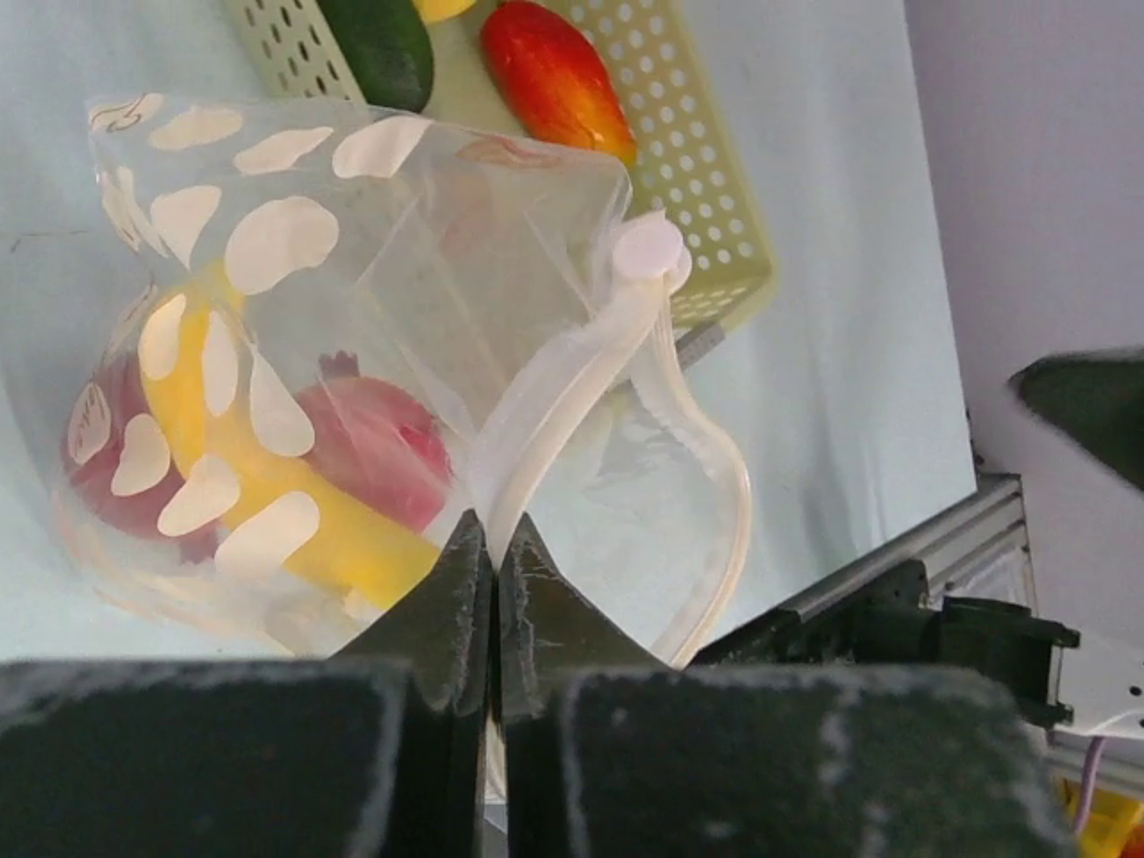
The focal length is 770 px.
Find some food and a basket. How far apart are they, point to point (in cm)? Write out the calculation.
Food: pixel (547, 67), depth ≈ 40.5 cm
Basket: pixel (689, 174), depth ≈ 43.8 cm
Offset across the image ≈ 9.4 cm
Depth offset = 43.8 − 40.5 = 3.3 cm
Straight-line distance = √(offset across the image² + depth offset²) = √(9.4² + 3.3²) = 10.0 cm
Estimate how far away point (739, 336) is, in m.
0.552
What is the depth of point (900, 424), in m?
0.667
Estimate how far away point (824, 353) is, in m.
0.608
